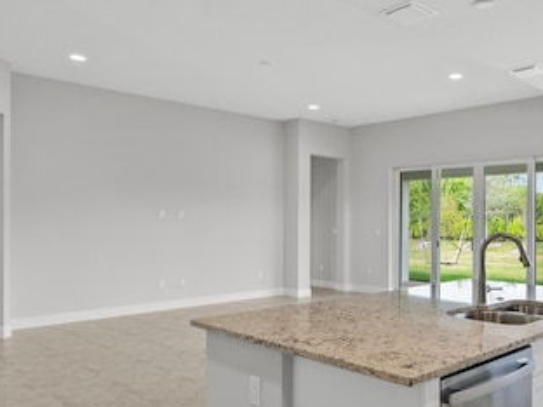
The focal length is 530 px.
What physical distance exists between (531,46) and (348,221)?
5.88 m

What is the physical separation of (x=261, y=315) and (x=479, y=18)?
243 centimetres

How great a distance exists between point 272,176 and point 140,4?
15.8ft

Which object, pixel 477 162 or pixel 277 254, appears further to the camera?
pixel 277 254

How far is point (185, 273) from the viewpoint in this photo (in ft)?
26.1

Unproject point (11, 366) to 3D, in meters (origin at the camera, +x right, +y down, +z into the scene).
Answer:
(-2.17, 1.41, 5.08)

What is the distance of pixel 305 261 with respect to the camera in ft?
28.8

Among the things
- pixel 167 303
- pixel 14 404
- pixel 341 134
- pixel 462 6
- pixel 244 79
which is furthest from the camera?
pixel 341 134

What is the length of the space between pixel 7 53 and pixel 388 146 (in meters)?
5.33

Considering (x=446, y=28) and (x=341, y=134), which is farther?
(x=341, y=134)

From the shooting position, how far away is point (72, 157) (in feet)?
23.2

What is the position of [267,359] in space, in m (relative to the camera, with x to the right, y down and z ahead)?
(-0.01, 0.56, 1.93)

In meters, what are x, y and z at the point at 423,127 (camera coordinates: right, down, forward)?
(2.44, -1.21, 8.19)

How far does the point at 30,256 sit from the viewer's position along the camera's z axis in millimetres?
6770

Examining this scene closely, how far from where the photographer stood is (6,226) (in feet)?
20.6

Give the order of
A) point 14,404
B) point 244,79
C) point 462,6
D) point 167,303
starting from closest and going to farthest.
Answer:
point 462,6 → point 14,404 → point 244,79 → point 167,303

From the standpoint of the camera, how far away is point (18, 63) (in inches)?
250

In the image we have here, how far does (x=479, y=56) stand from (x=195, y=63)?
3030mm

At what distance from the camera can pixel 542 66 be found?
4194 mm

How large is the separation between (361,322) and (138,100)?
6.12 m

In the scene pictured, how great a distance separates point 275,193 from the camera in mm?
8931

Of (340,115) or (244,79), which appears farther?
(340,115)

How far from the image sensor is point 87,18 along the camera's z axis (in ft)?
15.7
